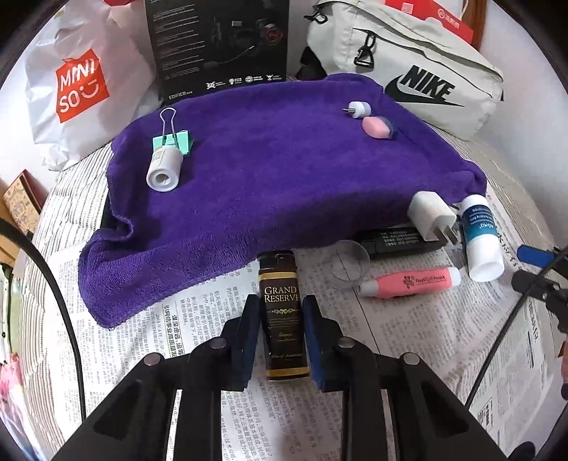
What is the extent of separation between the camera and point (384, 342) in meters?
0.114

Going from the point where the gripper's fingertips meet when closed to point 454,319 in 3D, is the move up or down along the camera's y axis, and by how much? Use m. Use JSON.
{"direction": "down", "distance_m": 0.019}

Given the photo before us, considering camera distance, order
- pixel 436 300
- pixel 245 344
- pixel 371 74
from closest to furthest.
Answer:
pixel 245 344
pixel 436 300
pixel 371 74

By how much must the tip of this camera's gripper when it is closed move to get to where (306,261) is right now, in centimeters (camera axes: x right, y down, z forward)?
(1.7, -2.5, 1.1)

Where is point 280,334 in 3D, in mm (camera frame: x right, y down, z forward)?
(0, 46, 106)

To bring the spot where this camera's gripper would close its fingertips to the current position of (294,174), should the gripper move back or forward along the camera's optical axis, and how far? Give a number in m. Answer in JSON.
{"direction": "forward", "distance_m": 0.045}

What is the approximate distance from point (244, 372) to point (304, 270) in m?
0.082

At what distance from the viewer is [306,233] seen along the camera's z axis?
4.94 inches

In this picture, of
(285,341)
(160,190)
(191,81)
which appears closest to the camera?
(285,341)

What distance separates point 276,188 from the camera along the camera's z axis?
6.58 inches

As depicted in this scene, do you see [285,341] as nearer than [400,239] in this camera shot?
Yes

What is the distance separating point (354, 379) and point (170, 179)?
18.1 cm

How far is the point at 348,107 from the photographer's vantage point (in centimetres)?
23.8

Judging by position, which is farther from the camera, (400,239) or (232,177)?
(232,177)

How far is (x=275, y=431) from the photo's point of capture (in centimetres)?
8.7

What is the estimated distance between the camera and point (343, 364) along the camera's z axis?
6.9 centimetres

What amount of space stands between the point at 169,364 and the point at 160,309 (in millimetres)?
68

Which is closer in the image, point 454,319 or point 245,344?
point 245,344

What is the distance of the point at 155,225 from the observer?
0.492 feet

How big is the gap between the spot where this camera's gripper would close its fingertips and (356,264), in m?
0.058

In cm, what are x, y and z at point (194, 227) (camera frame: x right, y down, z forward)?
(-6.2, -1.3, 14.9)

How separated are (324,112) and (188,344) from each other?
0.282 m

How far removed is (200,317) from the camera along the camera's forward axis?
123 millimetres

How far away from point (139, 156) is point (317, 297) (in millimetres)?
211

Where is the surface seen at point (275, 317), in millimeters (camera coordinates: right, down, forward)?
(-3, 37, 110)

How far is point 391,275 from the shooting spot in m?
0.125

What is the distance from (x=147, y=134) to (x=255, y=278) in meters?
0.207
